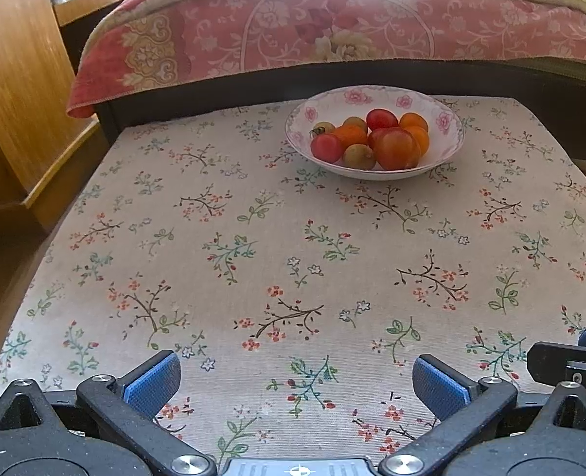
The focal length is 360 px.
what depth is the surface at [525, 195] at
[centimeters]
Approximately 29.9 centimeters
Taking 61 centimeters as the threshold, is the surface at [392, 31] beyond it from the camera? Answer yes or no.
No
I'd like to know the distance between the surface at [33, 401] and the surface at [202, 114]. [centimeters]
Approximately 46.1 centimeters
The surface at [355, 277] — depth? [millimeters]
Approximately 261 millimeters
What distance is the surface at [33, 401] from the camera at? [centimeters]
Approximately 6.9 centimeters
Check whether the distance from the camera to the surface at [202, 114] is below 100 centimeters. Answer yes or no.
Yes
